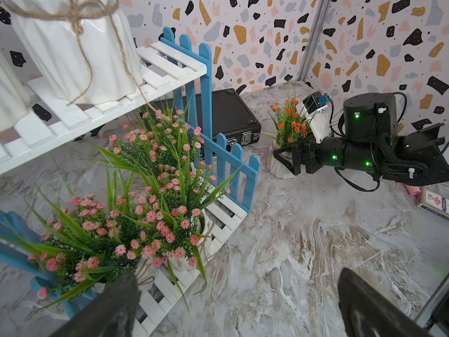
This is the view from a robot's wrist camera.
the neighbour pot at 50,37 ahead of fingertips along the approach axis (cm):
11.9
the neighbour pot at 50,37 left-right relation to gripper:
left
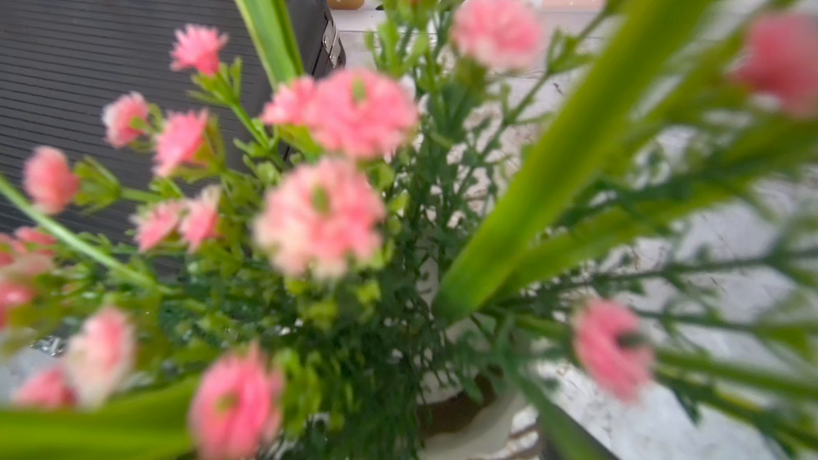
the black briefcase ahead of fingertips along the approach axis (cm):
14.7
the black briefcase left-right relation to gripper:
left
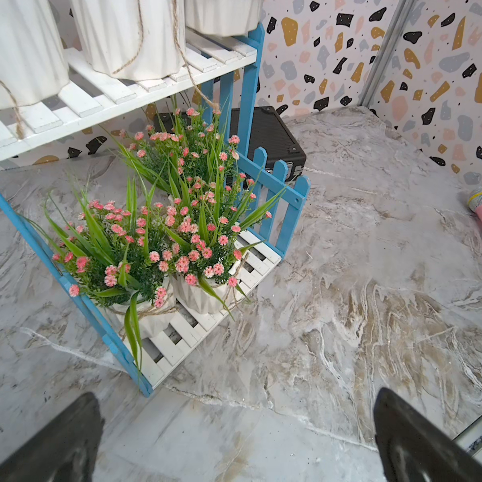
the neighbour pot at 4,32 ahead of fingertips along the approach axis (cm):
14.1
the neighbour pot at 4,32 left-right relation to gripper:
left
